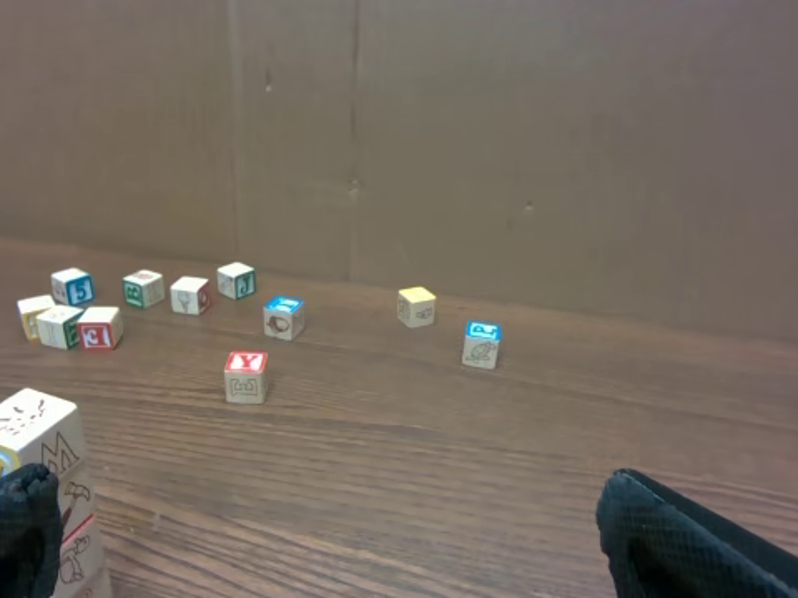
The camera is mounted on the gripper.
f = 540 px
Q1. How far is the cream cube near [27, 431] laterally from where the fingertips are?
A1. Looks like 12.4 cm to the left.

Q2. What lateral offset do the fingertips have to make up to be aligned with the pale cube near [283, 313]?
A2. Looks like 5.8 cm to the left.

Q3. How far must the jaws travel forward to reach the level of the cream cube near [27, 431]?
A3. Close to 9.7 cm.

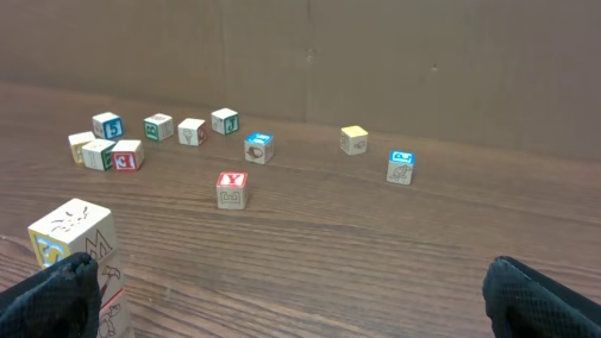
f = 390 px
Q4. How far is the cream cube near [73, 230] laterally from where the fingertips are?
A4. Looks like 12.5 cm to the left.

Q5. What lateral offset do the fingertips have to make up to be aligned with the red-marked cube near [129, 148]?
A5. Looks like 22.0 cm to the left.

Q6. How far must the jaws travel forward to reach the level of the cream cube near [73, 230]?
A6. Close to 9.6 cm.

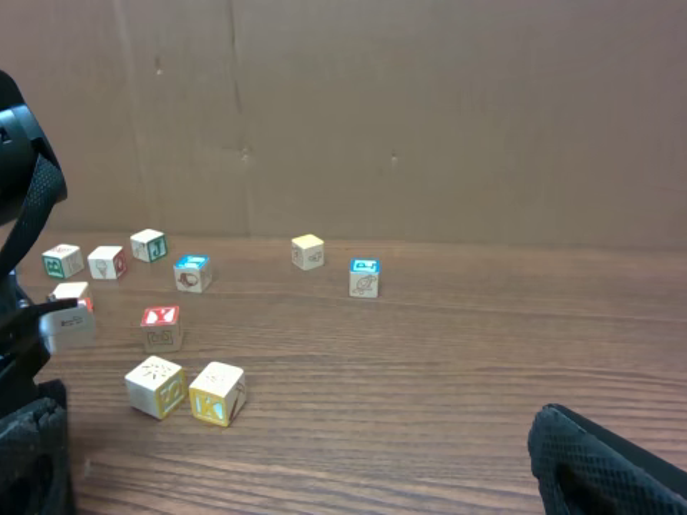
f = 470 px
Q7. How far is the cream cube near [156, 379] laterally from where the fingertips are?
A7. Looks like 11.2 cm to the left.

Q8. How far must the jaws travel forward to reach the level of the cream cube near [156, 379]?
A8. Close to 19.5 cm.

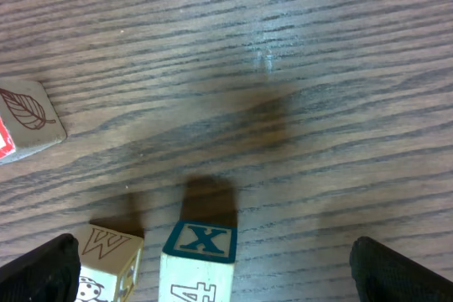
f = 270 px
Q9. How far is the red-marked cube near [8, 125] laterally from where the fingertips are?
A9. Looks like 8.1 cm to the left.

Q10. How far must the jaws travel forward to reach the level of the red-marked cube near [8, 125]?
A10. Close to 2.5 cm.

